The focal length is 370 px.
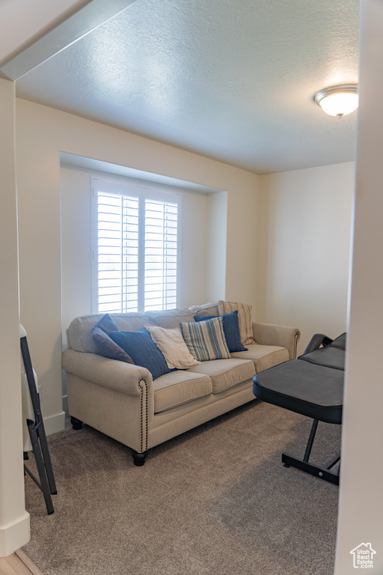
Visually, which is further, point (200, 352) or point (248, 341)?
point (248, 341)

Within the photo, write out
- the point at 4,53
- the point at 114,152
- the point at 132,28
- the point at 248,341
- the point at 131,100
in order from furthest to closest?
1. the point at 248,341
2. the point at 114,152
3. the point at 131,100
4. the point at 132,28
5. the point at 4,53

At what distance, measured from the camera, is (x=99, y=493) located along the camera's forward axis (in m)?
2.30

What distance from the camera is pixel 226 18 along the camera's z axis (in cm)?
186

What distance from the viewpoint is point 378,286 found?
2.54 ft

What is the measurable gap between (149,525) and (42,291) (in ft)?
6.28

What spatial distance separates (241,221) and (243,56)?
2.95 metres

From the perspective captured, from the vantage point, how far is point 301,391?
2039 mm

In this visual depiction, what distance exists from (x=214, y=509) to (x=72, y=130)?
10.0ft

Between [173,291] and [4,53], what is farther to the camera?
[173,291]

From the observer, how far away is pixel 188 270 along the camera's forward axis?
4.90m

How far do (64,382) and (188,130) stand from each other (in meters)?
2.72

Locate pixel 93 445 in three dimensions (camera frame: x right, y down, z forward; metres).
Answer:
(-0.77, 1.24, 2.91)

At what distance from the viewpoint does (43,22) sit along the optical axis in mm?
1387

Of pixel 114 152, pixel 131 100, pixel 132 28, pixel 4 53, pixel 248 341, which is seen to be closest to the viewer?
pixel 4 53

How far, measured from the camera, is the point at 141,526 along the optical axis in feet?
6.59

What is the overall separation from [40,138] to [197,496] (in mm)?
2862

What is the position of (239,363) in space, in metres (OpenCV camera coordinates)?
(0.45, 0.72, 3.52)

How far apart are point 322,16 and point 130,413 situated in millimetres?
2610

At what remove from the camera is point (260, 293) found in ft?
17.9

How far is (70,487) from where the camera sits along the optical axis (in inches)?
93.3

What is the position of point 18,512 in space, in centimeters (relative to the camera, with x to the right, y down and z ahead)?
(-87, 113, 187)

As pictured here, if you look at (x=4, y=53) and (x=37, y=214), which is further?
(x=37, y=214)
